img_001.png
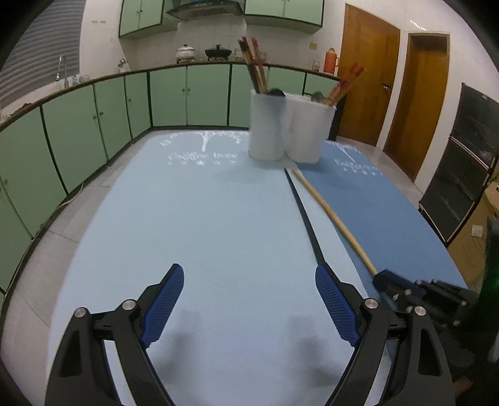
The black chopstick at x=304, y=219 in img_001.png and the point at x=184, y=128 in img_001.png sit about 210.4 cm from each other.
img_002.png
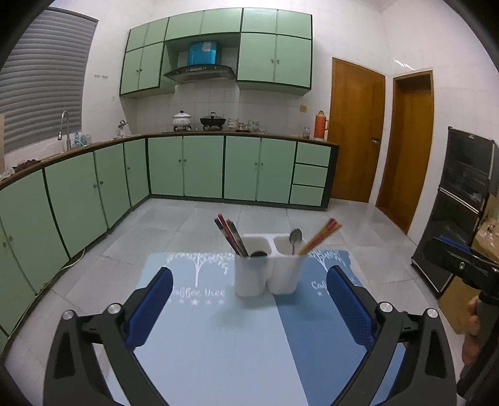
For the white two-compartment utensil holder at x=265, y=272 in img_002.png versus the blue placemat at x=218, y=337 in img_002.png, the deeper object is the white two-compartment utensil holder.
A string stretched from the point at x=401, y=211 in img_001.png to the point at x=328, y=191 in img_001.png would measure 16.0 cm.
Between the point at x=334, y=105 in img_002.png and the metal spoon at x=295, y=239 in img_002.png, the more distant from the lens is the point at x=334, y=105 in img_002.png.
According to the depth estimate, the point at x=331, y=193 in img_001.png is 28.2 cm from the camera.
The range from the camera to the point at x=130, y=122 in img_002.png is 207.9 cm.
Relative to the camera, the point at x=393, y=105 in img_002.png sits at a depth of 177.8 cm.
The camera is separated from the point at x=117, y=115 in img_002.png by 179.6 cm.
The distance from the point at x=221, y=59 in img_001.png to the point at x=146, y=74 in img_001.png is 85.1 cm.
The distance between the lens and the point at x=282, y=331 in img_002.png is 31.2 cm.
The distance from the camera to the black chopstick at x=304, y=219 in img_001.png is 23.2 cm.
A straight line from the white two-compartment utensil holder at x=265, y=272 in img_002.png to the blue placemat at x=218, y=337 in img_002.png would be 15.8 cm long.
